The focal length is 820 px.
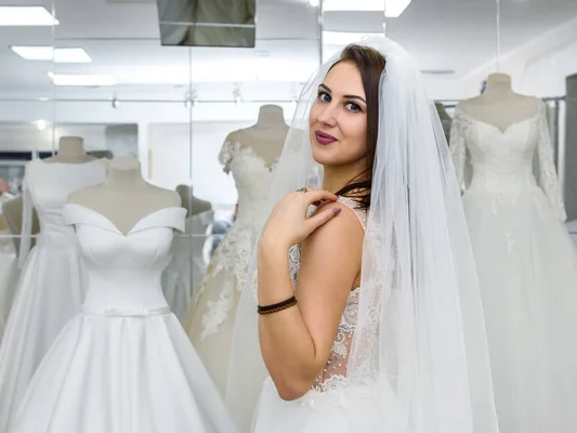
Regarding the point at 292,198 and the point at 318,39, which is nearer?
the point at 292,198

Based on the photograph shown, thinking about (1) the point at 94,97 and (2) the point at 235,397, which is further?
(1) the point at 94,97

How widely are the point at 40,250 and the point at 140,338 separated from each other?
2.82 ft

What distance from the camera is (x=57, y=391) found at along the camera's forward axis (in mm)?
2896

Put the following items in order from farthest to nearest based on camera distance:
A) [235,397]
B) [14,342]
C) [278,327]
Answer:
[14,342]
[235,397]
[278,327]

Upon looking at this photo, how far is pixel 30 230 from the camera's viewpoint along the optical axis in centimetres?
393

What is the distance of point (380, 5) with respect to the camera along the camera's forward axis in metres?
3.98

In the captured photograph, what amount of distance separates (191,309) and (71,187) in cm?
76

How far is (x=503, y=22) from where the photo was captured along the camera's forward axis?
4.01 m

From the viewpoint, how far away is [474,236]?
11.5ft

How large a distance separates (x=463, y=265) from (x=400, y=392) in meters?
0.34

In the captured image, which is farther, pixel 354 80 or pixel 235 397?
pixel 235 397

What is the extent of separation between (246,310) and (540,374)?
164 centimetres

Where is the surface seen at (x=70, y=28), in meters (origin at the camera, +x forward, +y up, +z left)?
(3.98, 0.91, 1.06)

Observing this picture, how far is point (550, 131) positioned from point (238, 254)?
170 centimetres

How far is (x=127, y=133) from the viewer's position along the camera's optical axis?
13.2ft

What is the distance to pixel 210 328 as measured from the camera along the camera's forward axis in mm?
3503

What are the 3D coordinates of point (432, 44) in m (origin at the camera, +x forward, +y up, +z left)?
(4.10, 0.85, -0.72)

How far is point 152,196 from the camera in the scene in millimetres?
3192

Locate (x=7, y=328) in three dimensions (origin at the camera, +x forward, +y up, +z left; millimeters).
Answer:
(3523, -483, 1212)

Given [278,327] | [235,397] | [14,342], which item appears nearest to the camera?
[278,327]

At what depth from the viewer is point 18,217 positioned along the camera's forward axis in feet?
13.2

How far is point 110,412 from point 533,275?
5.82ft
